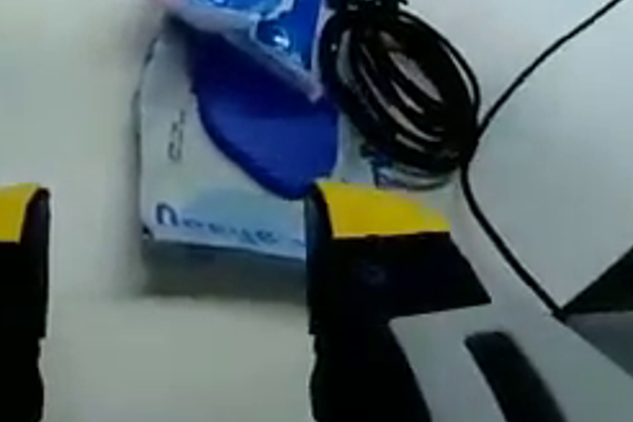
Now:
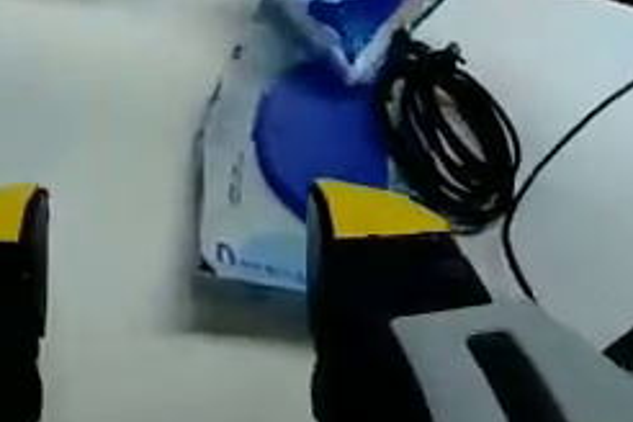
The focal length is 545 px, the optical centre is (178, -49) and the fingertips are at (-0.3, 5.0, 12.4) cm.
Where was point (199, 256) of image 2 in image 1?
[139, 218]
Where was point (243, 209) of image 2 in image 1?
[184, 167]
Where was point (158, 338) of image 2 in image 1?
[107, 304]
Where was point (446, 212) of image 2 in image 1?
[407, 164]
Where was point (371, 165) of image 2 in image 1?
[322, 121]
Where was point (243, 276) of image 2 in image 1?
[185, 237]
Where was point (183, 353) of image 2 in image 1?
[134, 318]
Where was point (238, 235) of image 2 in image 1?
[180, 194]
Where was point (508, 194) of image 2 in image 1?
[470, 136]
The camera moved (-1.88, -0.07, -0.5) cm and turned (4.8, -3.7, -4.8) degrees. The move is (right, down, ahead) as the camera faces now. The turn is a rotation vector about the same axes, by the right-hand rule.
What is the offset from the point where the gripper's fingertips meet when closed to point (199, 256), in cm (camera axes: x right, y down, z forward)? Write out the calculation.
Same point in image 1: (139, 218)
Lens distortion: too large to triangulate
Estimated depth ~ 17.5 cm
Right of the camera ~ 0.8 cm
Down from the camera ~ 11.0 cm
From the fingertips = (right, down, depth) - fingertips = (0.8, 11.0, 17.5) - (-0.3, 5.0, 12.4) = (1.1, 6.0, 5.1) cm
Would the fingertips close on that exact spot? no
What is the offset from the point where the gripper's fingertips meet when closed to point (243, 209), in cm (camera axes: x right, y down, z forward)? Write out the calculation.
Same point in image 1: (184, 167)
Lens distortion: too large to triangulate
Estimated depth ~ 20.3 cm
Right of the camera ~ 2.6 cm
Down from the camera ~ 10.5 cm
From the fingertips = (right, down, depth) - fingertips = (2.6, 10.5, 20.3) - (-0.3, 5.0, 12.4) = (2.9, 5.5, 7.9) cm
Would the fingertips close on that exact spot? no
